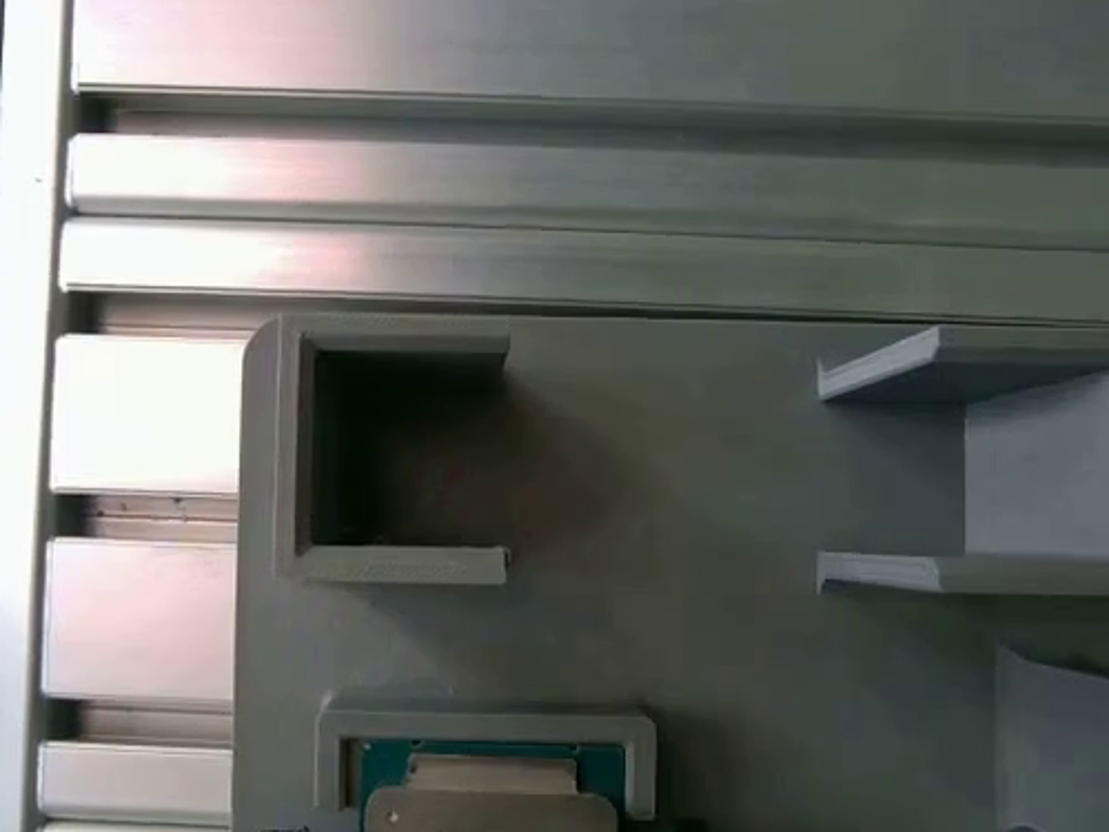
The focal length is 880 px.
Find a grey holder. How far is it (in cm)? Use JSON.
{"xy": [1048, 400], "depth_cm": 14.0}
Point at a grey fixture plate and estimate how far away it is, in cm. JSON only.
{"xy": [664, 471], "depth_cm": 16.2}
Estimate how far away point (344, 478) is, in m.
0.156
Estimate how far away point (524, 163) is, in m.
0.171
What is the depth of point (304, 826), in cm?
15.3
